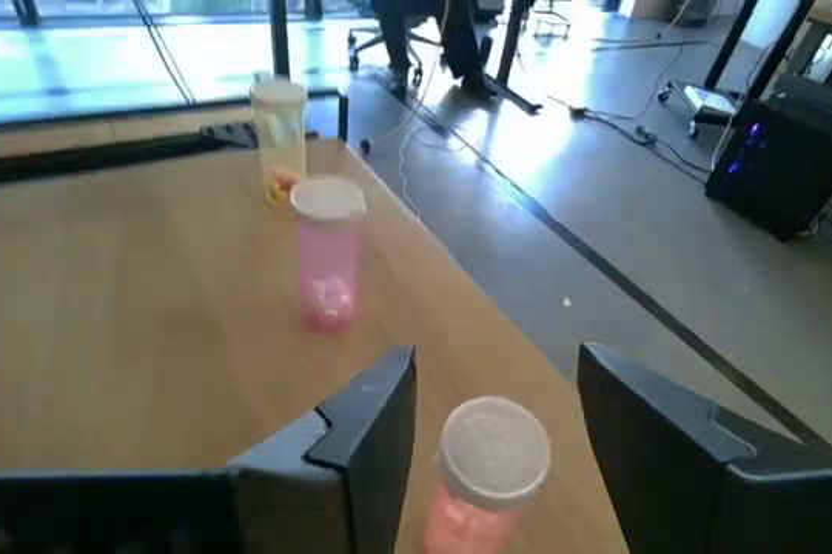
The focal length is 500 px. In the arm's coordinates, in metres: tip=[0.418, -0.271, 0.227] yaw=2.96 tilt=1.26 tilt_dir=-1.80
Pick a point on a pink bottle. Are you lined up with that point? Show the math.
Pink bottle: at (493, 463)
Spot straight below the gripper: (489, 419)
Offset right in the picture ≈ 0.001 m
Offset up in the picture ≈ -0.012 m
Picture right, in the arm's axes = (cos(yaw), sin(yaw)) = (cos(2.96), sin(2.96)) = (-0.984, 0.181)
Picture up, in the arm's axes = (-sin(yaw), cos(yaw)) = (-0.181, -0.984)
Move = offset right · picture right + offset up · picture up = 0.001 · (-0.984, 0.181) + (-0.012) · (-0.181, -0.984) = (0.001, 0.012) m
New position = tip + move = (0.418, -0.271) + (0.001, 0.012) = (0.419, -0.259) m
Distance to move = √(0.001² + 0.012²) = 0.012 m
Lined up (within 0.02 m)? 0.012 < 0.02, so yes
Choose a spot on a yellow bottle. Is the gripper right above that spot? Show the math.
Yellow bottle: at (276, 130)
Spot straight below the gripper: (489, 419)
Offset right in the picture ≈ -0.098 m
Offset up in the picture ≈ 0.162 m
Picture right, in the arm's axes = (cos(yaw), sin(yaw)) = (cos(2.96), sin(2.96)) = (-0.984, 0.181)
Picture up, in the arm's axes = (-sin(yaw), cos(yaw)) = (-0.181, -0.984)
Move = offset right · picture right + offset up · picture up = -0.098 · (-0.984, 0.181) + 0.162 · (-0.181, -0.984) = (0.067, -0.177) m
New position = tip + move = (0.418, -0.271) + (0.067, -0.177) = (0.485, -0.448) m
Distance to move = √(0.067² + (-0.177)²) = 0.189 m
Lined up (within 0.02 m)? 0.189 ≥ 0.02, so no
